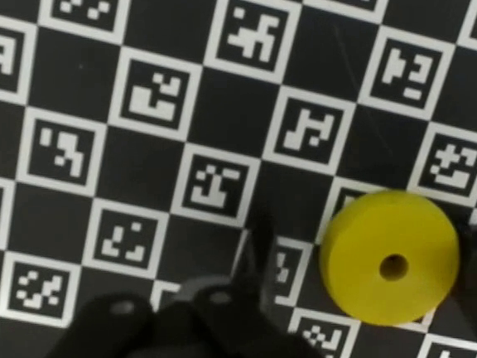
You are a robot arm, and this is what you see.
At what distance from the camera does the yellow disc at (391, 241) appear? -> 158 millimetres
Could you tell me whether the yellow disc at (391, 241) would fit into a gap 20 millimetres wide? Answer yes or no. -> No
